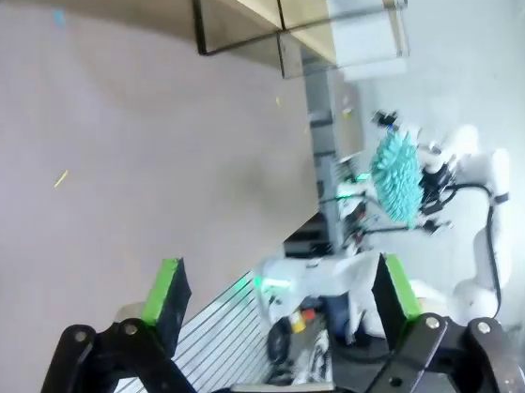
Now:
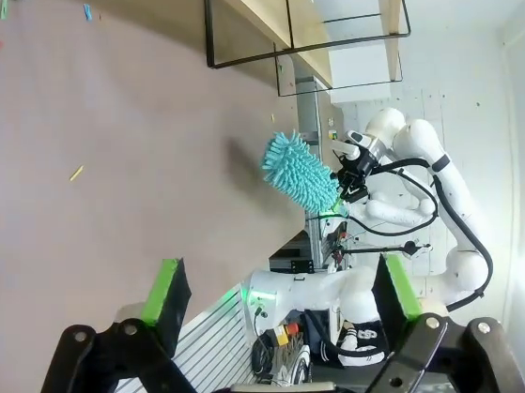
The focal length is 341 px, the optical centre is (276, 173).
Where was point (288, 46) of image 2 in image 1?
[279, 27]
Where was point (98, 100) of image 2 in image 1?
[76, 104]
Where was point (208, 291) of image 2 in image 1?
[210, 287]
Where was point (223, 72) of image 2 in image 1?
[219, 59]
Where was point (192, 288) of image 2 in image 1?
[192, 287]
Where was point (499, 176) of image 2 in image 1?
[518, 149]
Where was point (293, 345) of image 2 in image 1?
[311, 330]
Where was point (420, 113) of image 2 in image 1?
[436, 88]
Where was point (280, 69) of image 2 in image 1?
[283, 50]
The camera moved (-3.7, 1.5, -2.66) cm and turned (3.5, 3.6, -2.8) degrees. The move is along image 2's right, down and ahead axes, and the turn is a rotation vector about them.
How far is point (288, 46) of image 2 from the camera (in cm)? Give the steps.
In image 1: (279, 27)
Lens distortion: too large to triangulate
Depth by eye ≈ 54.1 cm
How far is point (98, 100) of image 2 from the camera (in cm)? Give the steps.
In image 1: (76, 104)
Lens distortion: too large to triangulate
Depth by eye ≈ 35.0 cm
